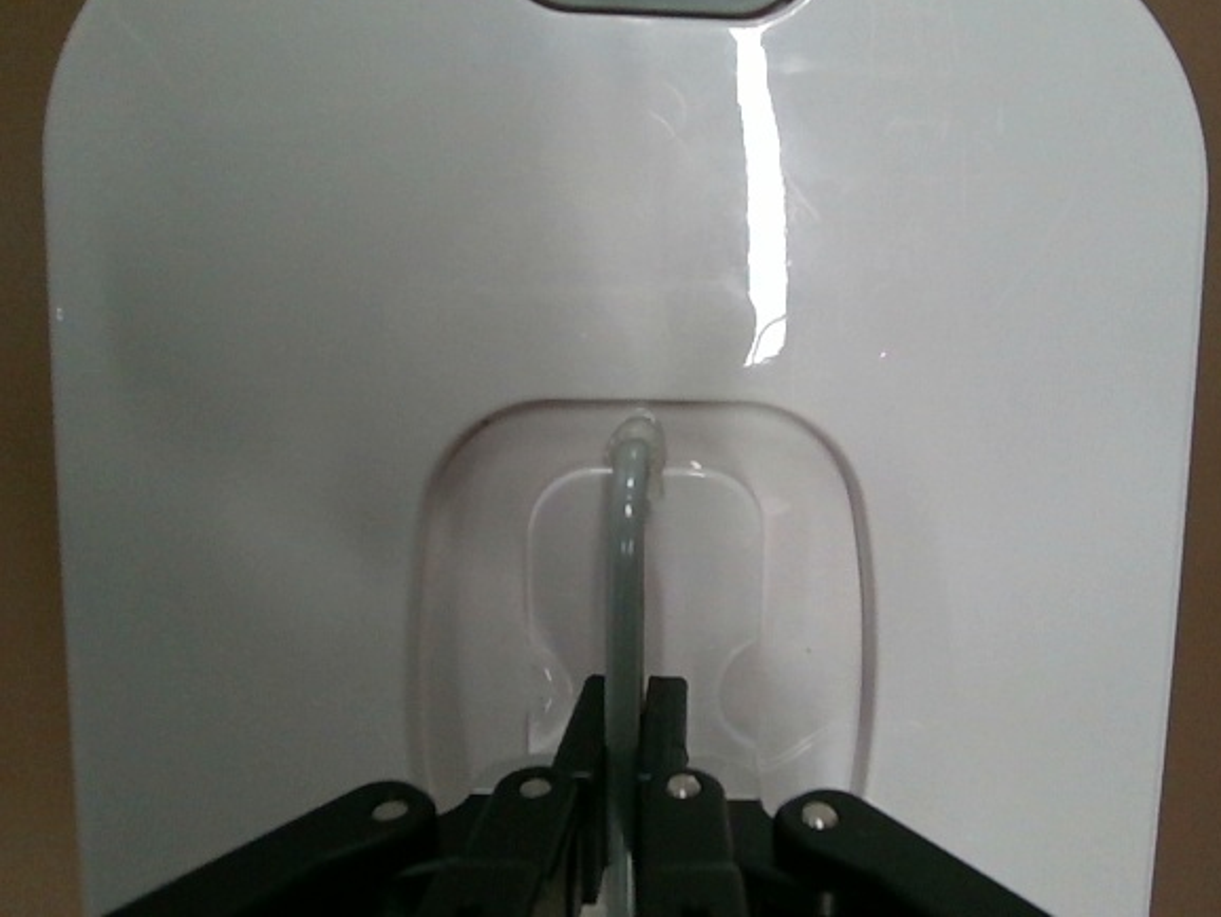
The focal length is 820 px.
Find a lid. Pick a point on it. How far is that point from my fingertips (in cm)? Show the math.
Where the fingertips would meet: pixel (631, 728), depth ≈ 16.4 cm
Lid: pixel (317, 326), depth ≈ 17.0 cm
Ahead = object depth - fingertip depth = 17.0 - 16.4 = 0.6 cm
Right of the fingertips ≈ -6.6 cm
Down from the fingertips ≈ -8.2 cm
Straight-line distance = sqrt(ahead^2 + right^2 + down^2) = sqrt(0.6^2 + (-6.6)^2 + (-8.2)^2) = 10.5 cm
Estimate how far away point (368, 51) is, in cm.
16.3
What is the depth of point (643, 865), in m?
0.095
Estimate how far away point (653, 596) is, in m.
0.182
